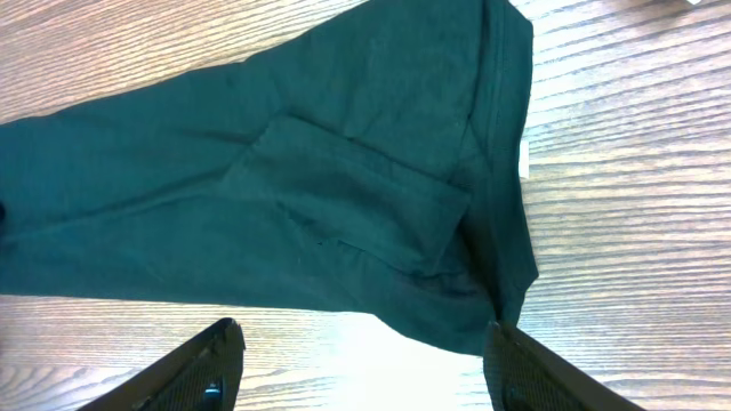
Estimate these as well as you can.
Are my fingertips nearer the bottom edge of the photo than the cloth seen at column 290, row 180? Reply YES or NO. YES.
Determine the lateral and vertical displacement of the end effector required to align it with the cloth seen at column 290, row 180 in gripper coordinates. Left 0.059 meters; down 0.036 meters.
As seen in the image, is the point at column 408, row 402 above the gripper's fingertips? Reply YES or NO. NO.
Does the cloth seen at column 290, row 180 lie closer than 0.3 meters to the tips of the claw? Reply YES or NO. YES.
